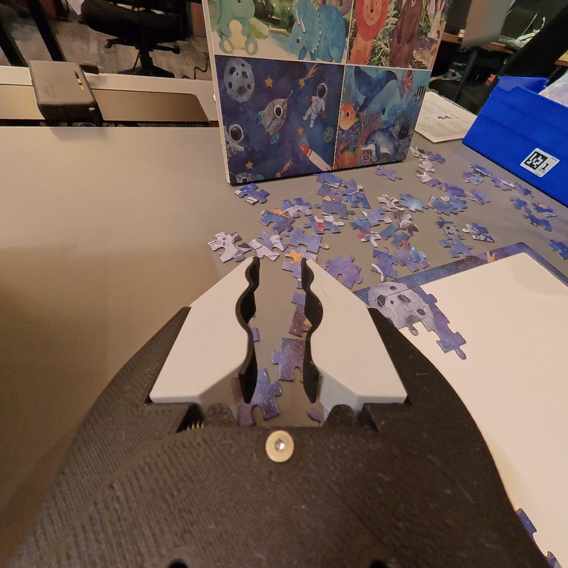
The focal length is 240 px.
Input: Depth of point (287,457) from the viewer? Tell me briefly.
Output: 5.2 cm.
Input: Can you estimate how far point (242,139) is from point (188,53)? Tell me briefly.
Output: Somewhere around 340.7 cm.
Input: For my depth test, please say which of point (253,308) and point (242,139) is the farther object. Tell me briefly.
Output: Looks like point (242,139).
